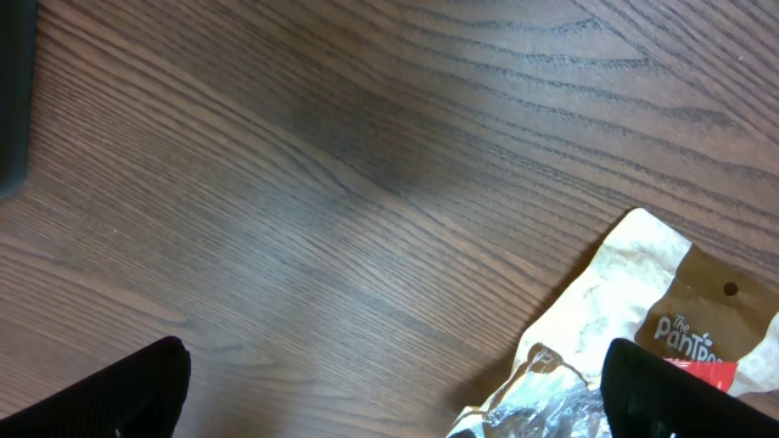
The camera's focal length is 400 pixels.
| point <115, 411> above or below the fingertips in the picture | below |
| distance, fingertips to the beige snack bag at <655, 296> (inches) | 7.8 |
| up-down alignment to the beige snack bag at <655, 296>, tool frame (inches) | 2.5 down |
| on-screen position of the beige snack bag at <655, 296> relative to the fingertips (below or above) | above |
